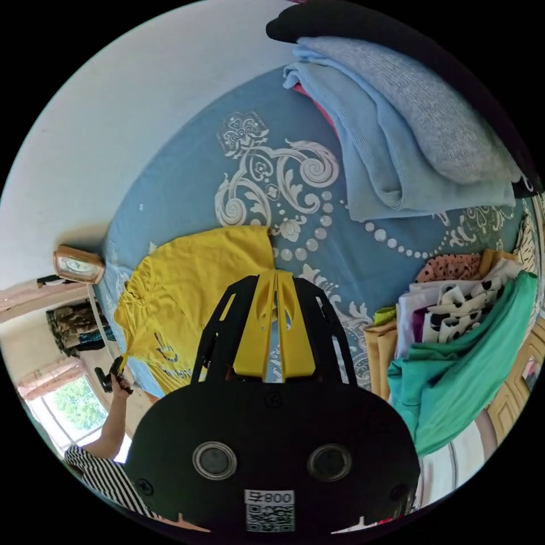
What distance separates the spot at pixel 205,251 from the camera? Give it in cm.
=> 30.1
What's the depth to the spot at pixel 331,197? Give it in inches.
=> 8.4
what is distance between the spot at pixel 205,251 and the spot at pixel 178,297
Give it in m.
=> 0.153
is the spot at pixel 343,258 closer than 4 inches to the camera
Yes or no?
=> No
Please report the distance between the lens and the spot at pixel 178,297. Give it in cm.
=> 35.4
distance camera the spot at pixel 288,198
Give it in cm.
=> 23.6
